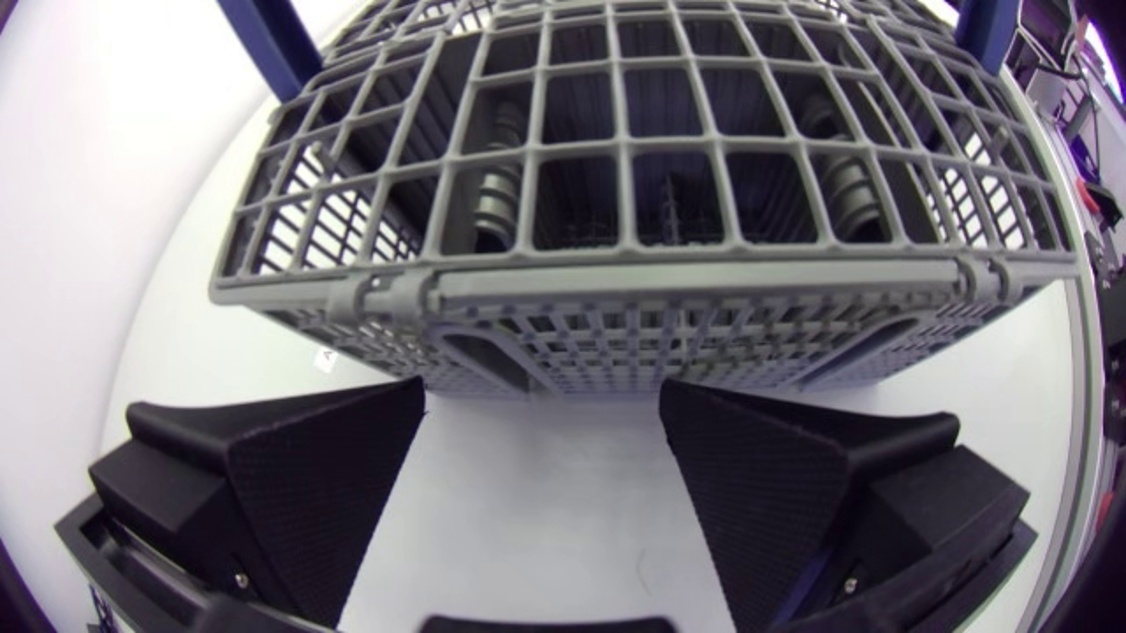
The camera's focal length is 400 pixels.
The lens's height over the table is 6.5 inches.
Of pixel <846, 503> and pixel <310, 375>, pixel <310, 375> is lower.
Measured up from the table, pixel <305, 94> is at 4.8 inches.
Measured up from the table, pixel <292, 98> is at 4.8 inches.
